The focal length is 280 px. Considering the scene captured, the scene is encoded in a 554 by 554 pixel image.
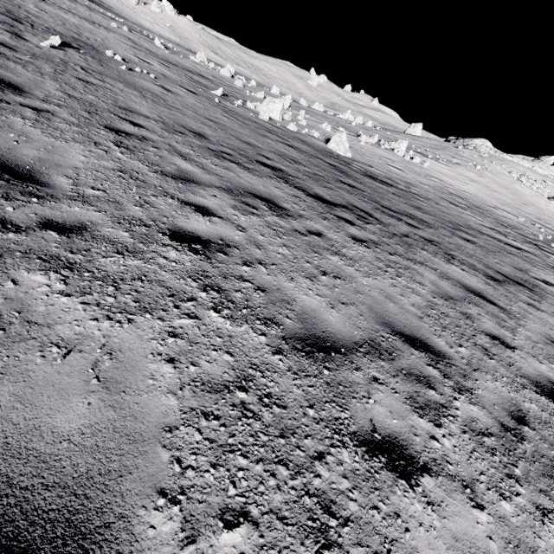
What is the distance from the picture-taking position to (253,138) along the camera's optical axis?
11375 millimetres

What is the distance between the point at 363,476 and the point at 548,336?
6899 mm

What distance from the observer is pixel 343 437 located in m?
2.31

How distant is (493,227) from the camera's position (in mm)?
17797

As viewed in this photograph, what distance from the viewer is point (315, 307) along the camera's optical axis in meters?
3.62

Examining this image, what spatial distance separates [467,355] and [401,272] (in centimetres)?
213

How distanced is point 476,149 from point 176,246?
2672 inches

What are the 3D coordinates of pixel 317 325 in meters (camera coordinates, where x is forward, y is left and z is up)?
(3.34, -0.49, -0.59)

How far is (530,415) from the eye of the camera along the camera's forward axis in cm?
359

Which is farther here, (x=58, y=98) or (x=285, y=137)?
(x=285, y=137)

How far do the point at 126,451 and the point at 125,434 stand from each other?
0.33 ft

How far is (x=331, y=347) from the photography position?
3133 mm

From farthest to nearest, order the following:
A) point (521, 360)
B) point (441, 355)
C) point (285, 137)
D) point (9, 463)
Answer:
point (285, 137) → point (521, 360) → point (441, 355) → point (9, 463)

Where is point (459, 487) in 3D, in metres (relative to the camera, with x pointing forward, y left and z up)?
(2.35, -1.55, -1.79)

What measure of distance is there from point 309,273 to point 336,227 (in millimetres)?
2666

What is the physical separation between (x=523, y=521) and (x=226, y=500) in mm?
2569

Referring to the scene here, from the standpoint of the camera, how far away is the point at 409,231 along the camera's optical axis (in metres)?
9.05

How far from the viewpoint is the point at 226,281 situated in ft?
11.0

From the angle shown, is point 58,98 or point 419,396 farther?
point 58,98

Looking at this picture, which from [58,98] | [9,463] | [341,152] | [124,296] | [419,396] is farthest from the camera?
[341,152]

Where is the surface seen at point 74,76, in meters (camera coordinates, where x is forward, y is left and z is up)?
(8.14, 5.94, 5.89)

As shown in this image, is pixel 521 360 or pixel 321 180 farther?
pixel 321 180

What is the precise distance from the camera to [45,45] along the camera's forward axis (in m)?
9.70
